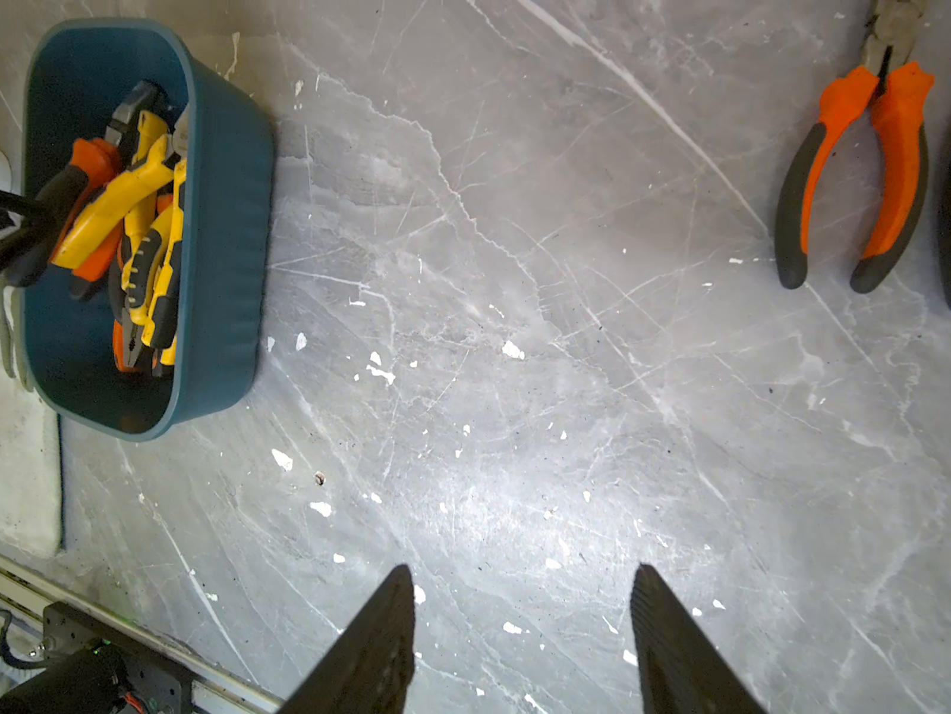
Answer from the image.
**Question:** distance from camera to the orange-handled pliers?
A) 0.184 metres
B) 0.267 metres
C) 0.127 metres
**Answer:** A) 0.184 metres

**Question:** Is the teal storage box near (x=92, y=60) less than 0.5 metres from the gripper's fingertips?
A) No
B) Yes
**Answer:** B) Yes

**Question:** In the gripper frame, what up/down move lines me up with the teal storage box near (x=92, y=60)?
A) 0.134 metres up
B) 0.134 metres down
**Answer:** A) 0.134 metres up

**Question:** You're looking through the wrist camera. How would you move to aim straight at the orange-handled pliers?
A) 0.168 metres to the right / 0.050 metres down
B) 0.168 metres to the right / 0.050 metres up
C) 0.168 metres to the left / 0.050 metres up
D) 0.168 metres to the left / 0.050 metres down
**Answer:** B) 0.168 metres to the right / 0.050 metres up

